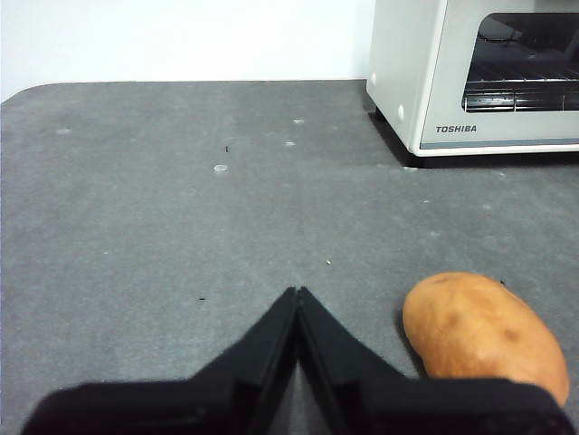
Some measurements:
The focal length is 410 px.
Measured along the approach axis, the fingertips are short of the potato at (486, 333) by 6cm.
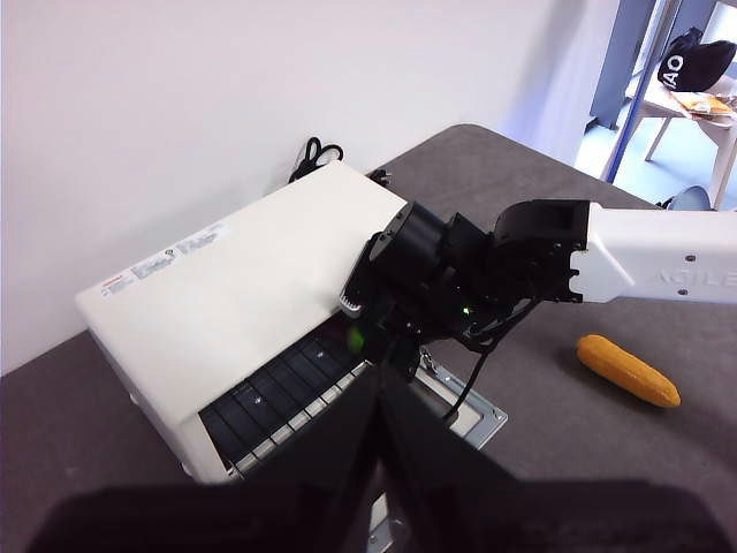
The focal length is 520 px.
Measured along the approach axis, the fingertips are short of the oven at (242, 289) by 40cm.
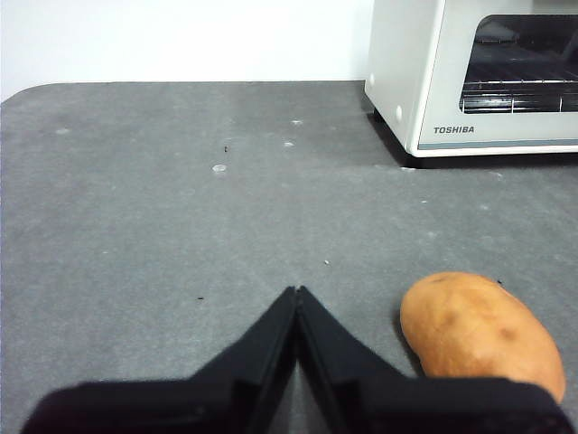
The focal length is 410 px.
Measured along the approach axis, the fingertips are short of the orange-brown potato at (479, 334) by 6cm.
